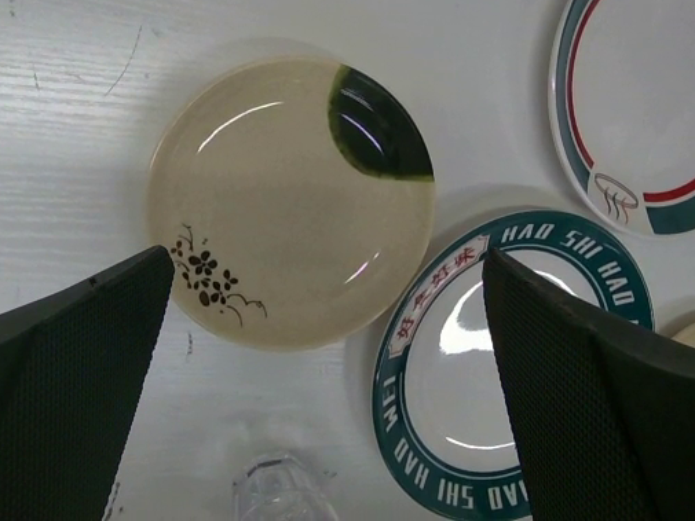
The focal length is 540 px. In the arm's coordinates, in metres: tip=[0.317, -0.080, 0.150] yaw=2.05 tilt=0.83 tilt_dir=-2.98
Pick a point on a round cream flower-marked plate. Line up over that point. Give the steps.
Round cream flower-marked plate: at (292, 191)
Spot straight below the gripper: (248, 200)
Gap right in the picture ≈ 0.023 m
Gap up in the picture ≈ 0.004 m
Picture right, in the arm's axes = (cos(yaw), sin(yaw)) = (cos(2.05), sin(2.05)) = (-0.461, 0.887)
Picture up, in the arm's axes = (-sin(yaw), cos(yaw)) = (-0.887, -0.461)
Move = gap right * picture right + gap up * picture up = 0.023 * (-0.461, 0.887) + 0.004 * (-0.887, -0.461) = (-0.014, 0.019) m
New position = tip + move = (0.317, -0.080) + (-0.014, 0.019) = (0.303, -0.061) m
Distance to move = sqrt((-0.014)^2 + 0.019^2) = 0.024 m
Lined up before the move (within 0.02 m)? 0.024 >= 0.02, so no
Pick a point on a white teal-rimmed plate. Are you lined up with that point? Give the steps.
White teal-rimmed plate: at (668, 68)
Spot straight below the gripper: (248, 200)
Gap right in the picture ≈ 0.269 m
Gap up in the picture ≈ 0.079 m
Picture right, in the arm's axes = (cos(yaw), sin(yaw)) = (cos(2.05), sin(2.05)) = (-0.461, 0.887)
Picture up, in the arm's axes = (-sin(yaw), cos(yaw)) = (-0.887, -0.461)
Move = gap right * picture right + gap up * picture up = 0.269 * (-0.461, 0.887) + 0.079 * (-0.887, -0.461) = (-0.194, 0.202) m
New position = tip + move = (0.317, -0.080) + (-0.194, 0.202) = (0.123, 0.122) m
Distance to move = sqrt((-0.194)^2 + 0.202^2) = 0.280 m
Lined up (within 0.02 m)? 0.280 >= 0.02, so no
